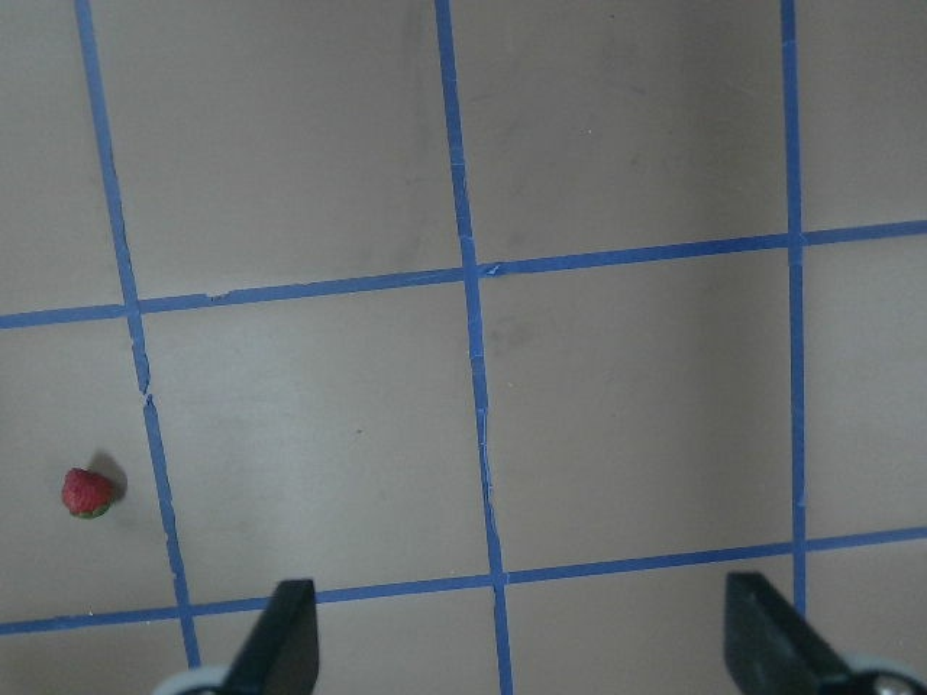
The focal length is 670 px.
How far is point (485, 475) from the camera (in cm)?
51.0
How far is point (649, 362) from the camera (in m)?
0.498
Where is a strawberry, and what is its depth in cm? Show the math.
Pixel: (89, 493)
Edge pixels: (82, 518), (93, 473)
Size in pixels = √((93 - 82)² + (518 - 473)²) = 46 px
True size ≈ 3.2 cm
Distance from the camera = focal length · true size / size in pixels = 670 · 3.2 / 46 = 46.6 cm
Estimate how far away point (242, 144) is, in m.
0.464
